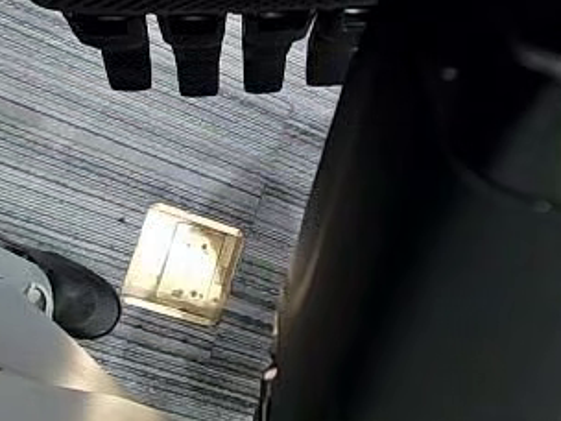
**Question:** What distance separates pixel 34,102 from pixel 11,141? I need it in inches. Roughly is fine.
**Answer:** 2 in

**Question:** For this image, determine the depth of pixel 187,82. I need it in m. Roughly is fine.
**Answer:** 0.18 m

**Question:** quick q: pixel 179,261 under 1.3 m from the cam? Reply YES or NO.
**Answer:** YES

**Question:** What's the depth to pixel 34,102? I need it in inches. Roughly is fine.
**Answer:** 22 in

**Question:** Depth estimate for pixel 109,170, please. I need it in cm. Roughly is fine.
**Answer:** 59 cm

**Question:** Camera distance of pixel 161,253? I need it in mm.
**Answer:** 612 mm

